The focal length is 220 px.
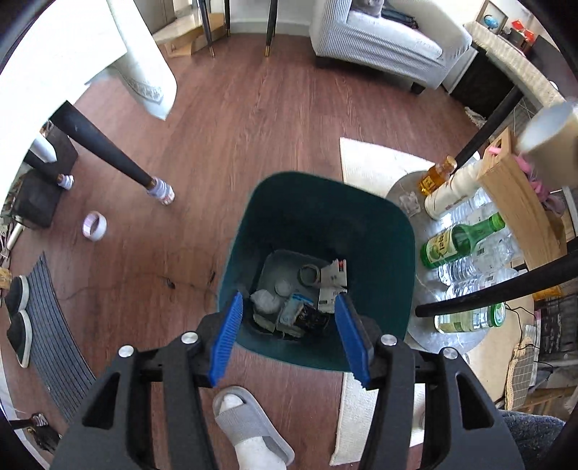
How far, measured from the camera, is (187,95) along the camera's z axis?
2.334 ft

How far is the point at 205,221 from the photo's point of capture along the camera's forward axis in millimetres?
543

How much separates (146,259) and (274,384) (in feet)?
1.452

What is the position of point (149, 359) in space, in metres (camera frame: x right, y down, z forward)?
(-0.053, 0.046, 0.064)

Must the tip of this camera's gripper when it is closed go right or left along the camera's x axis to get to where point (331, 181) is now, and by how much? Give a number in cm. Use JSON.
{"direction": "right", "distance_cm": 5.7}

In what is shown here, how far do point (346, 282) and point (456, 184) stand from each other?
31.8 centimetres

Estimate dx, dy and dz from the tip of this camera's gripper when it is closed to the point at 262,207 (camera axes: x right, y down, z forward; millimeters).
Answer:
(-34, -79, 175)

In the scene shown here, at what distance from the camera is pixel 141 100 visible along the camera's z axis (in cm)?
24.4

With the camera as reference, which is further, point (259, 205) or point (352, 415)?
point (352, 415)

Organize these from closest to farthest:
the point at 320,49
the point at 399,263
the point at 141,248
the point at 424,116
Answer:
the point at 399,263
the point at 141,248
the point at 320,49
the point at 424,116

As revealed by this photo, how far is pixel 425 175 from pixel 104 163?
1.027 m

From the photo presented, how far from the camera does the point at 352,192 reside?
284 millimetres

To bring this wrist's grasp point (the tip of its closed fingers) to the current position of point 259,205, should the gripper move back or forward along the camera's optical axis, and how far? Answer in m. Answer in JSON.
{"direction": "forward", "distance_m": 0.161}

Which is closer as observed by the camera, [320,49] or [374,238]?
[374,238]

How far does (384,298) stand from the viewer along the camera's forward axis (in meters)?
0.300

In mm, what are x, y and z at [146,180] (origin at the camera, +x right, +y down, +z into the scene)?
(-333, -140, 439)

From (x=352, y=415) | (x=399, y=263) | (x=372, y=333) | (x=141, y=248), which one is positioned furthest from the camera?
(x=141, y=248)

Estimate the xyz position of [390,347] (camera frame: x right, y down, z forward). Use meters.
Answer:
(0.039, 0.041, 0.071)

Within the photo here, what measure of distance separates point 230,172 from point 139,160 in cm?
34.3

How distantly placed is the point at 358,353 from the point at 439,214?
49.3 centimetres

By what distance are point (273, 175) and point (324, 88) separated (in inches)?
30.77

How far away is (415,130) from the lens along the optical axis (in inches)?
29.94

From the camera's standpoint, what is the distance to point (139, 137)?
0.623m

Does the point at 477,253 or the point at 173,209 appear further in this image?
the point at 173,209

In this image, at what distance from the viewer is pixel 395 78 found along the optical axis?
92.2 centimetres

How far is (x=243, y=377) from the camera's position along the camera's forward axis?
43.1 cm

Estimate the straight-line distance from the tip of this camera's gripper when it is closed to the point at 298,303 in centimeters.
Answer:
35.9
